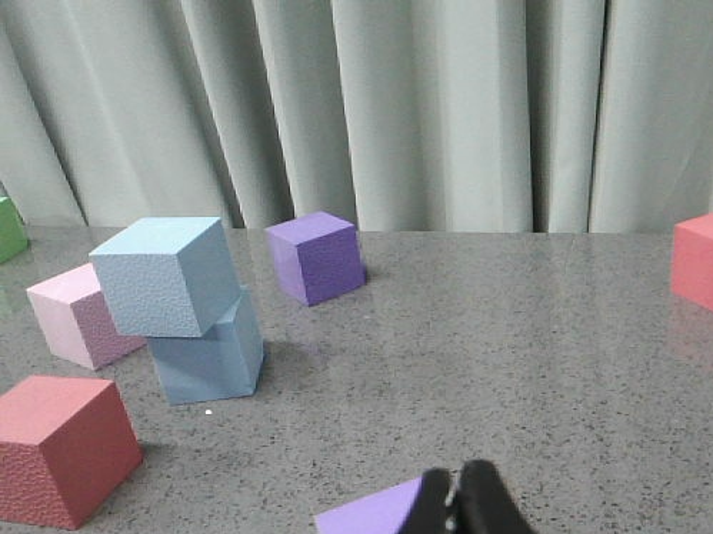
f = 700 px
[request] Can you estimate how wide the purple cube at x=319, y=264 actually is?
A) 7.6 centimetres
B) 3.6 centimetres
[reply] A)
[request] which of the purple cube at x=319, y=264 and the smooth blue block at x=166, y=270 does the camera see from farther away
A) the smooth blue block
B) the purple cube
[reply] B)
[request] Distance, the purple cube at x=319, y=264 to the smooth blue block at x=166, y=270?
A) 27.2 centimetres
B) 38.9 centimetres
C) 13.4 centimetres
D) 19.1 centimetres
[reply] D)
